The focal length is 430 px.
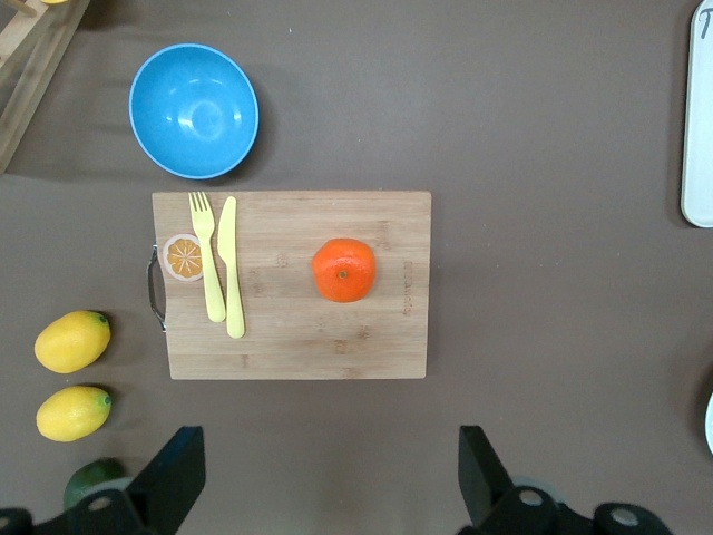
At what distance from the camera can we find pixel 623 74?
1.623 ft

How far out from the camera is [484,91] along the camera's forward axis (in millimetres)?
496

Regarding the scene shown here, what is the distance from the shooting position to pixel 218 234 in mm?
510

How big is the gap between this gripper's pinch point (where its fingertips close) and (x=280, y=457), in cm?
47.1

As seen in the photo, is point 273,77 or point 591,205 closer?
point 273,77

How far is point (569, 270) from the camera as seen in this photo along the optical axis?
0.541 m

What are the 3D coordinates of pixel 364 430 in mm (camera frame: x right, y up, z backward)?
(6, -212, -578)

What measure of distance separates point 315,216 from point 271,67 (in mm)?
175

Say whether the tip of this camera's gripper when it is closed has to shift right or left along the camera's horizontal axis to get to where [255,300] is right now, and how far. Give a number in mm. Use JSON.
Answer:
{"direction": "left", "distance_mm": 118}

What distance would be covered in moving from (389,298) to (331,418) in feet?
0.602

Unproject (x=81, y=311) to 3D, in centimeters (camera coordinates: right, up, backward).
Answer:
(-33.7, -4.7, -51.9)

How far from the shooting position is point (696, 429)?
1.930ft

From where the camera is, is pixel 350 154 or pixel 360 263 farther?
pixel 350 154

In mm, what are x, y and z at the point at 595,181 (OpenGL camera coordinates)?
(285, 110, -519)

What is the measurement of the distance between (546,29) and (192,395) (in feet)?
2.027

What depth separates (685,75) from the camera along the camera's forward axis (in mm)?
496

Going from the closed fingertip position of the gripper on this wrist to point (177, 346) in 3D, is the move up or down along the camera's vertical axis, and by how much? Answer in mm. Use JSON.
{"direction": "down", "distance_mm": 30}

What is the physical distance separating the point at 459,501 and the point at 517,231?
38.3cm

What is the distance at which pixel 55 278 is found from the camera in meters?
0.530

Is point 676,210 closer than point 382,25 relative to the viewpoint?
No

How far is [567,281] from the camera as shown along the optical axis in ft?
1.782

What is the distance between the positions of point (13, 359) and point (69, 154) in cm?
27.5

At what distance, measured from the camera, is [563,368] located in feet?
1.859

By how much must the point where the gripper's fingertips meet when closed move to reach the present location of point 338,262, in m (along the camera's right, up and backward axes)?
(-0.013, 0.073, -0.301)

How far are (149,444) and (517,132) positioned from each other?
0.618 m
